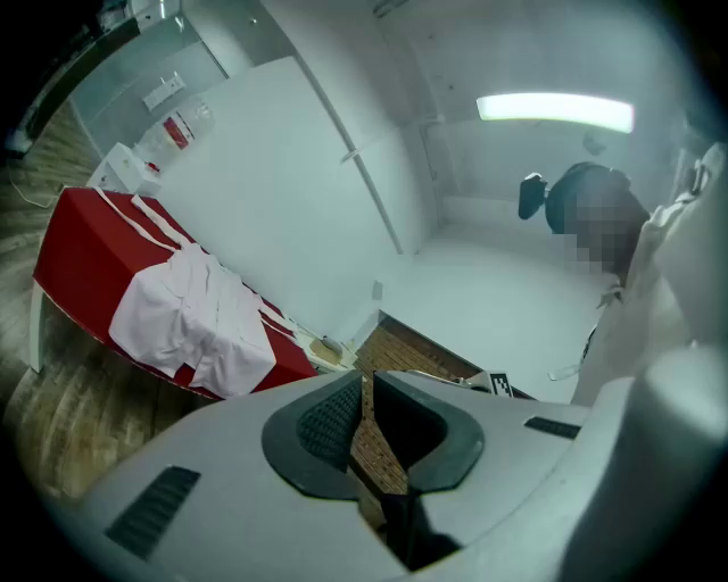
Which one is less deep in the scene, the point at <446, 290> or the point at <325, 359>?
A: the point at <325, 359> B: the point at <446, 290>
A
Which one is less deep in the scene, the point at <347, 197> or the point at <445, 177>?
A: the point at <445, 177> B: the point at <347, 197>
B
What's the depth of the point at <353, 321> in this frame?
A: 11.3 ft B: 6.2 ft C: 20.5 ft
B
